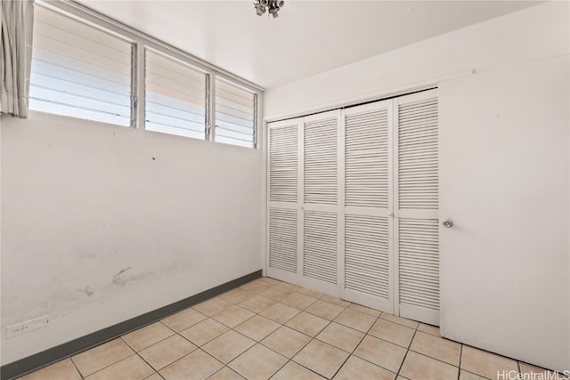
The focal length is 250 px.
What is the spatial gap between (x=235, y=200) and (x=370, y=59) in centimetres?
220

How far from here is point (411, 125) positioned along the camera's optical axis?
2.40 metres

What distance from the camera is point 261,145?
138 inches

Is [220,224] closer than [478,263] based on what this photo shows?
No

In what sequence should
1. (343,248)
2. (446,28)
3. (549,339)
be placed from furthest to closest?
(343,248) → (446,28) → (549,339)

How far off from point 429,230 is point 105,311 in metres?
2.89

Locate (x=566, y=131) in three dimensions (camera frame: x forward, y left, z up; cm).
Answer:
(165, -188, 39)

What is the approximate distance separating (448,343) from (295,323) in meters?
1.25

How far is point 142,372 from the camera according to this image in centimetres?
168

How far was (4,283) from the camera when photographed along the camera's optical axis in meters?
1.60

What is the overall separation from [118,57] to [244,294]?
2.70 metres

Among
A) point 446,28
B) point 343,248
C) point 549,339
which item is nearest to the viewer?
point 549,339

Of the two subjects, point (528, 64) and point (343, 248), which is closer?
point (528, 64)

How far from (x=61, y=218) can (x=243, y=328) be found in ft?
5.52

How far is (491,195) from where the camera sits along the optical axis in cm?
188

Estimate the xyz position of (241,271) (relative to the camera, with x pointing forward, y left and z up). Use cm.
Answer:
(319, 56, -106)

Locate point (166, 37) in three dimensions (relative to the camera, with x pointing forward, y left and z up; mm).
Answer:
(2307, 1107, 1418)

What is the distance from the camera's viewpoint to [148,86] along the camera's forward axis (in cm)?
239

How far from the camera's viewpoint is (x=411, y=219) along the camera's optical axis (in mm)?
2393

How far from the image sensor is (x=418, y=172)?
2357 millimetres

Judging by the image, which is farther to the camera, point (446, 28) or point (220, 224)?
point (220, 224)

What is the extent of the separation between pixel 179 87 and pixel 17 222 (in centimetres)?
176

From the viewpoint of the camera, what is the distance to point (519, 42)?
1.91m
